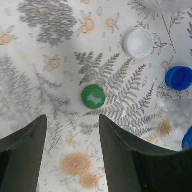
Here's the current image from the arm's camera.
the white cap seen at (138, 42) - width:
0.033 m
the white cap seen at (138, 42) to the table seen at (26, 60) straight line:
0.133 m
